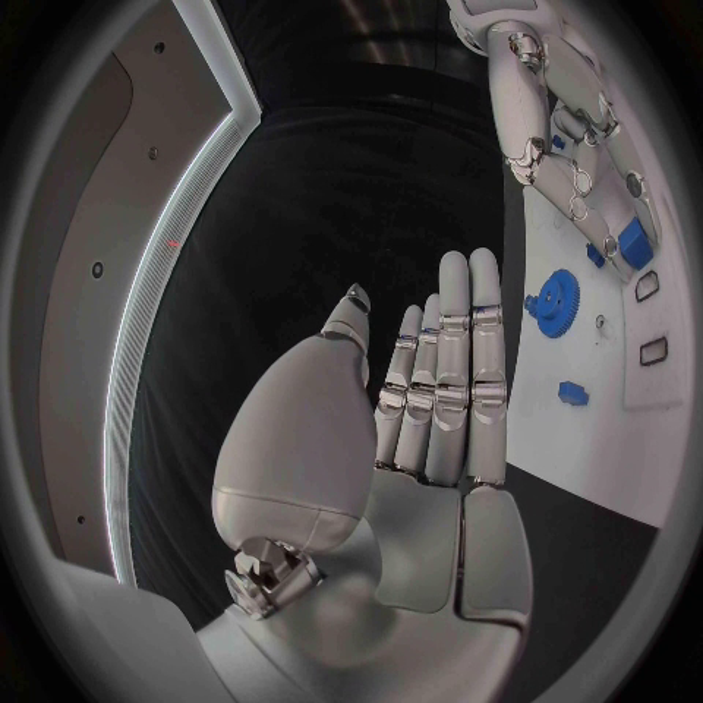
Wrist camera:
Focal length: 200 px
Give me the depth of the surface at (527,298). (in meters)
0.189 m

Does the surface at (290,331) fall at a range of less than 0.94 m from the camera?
yes

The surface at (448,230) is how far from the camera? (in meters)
0.583 m

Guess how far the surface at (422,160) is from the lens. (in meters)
0.642 m

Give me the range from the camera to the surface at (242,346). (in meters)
0.646 m

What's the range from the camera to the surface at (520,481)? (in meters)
0.157 m

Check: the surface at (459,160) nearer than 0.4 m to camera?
no

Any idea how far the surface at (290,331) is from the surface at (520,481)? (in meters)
0.634 m

